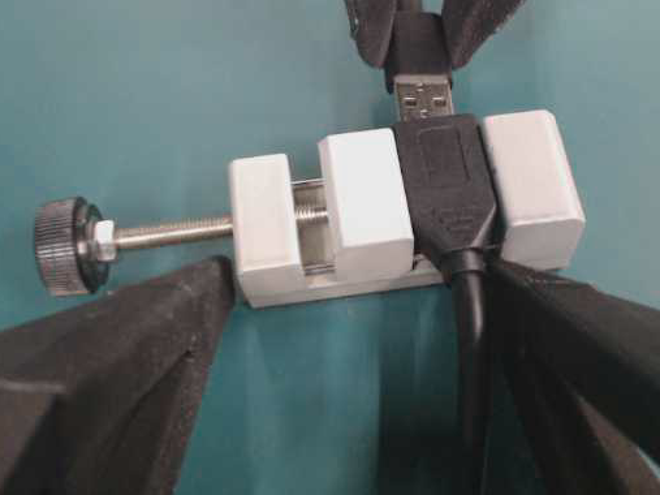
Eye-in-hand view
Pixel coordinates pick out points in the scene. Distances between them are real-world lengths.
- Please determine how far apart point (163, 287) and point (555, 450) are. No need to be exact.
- Just about 0.07 meters.
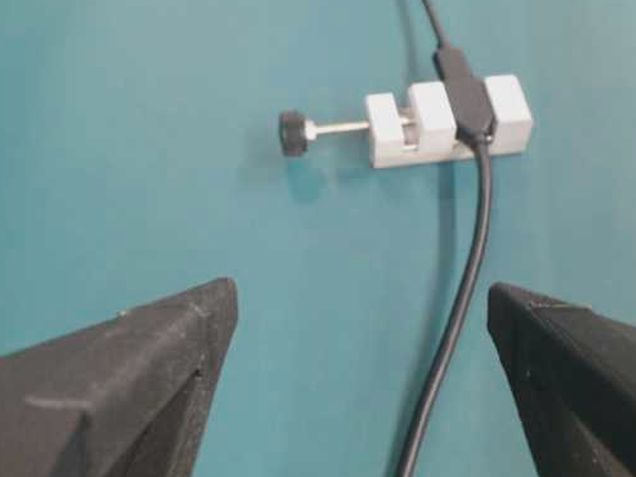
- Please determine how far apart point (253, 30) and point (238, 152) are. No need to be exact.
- Just about 0.07 meters.
